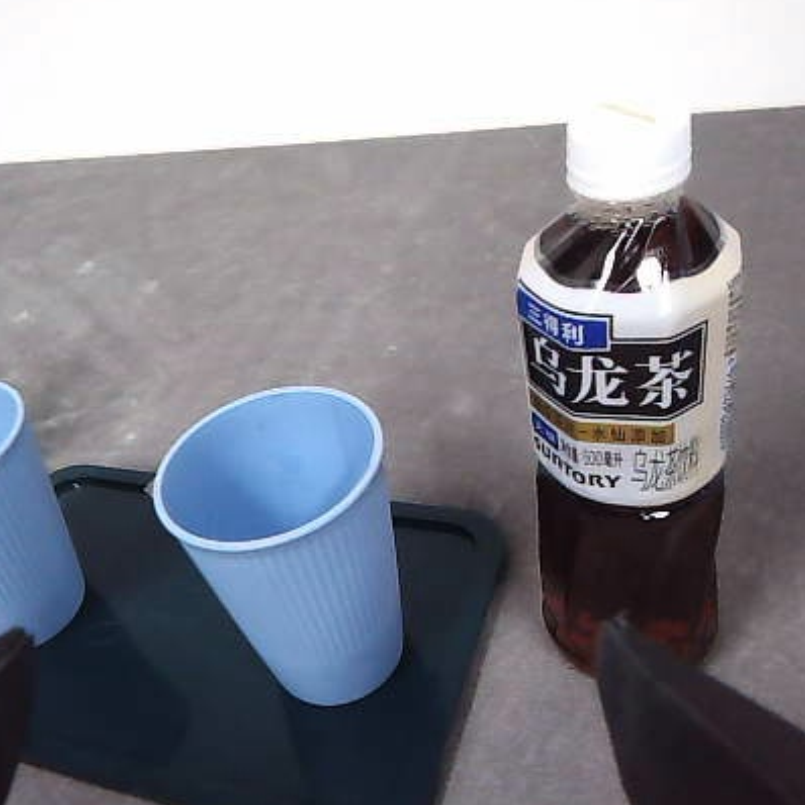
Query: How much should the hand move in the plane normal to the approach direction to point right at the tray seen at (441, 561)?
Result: right 5.5 centimeters, down 12.4 centimeters
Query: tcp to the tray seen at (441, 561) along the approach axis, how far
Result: 24.8 centimeters
